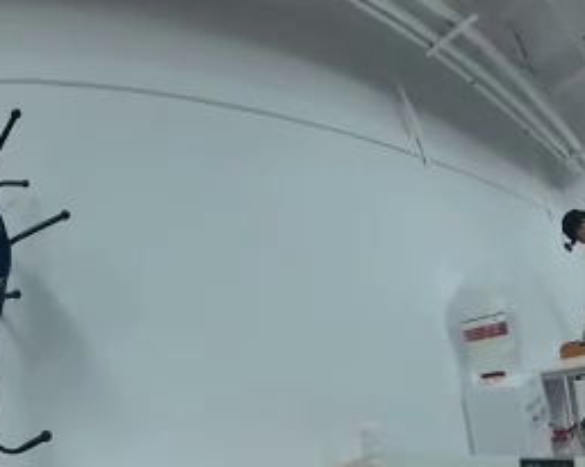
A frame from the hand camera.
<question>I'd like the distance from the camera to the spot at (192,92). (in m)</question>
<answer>1.278 m or so.</answer>
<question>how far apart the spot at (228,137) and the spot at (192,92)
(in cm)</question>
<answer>I'd say 23.7 cm.</answer>
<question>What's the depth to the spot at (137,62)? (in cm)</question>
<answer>I'd say 121.0 cm.</answer>
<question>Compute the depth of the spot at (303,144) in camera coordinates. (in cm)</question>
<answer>147.8 cm.</answer>
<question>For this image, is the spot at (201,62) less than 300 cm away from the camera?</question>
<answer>yes</answer>
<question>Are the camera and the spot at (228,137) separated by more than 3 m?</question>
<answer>no</answer>
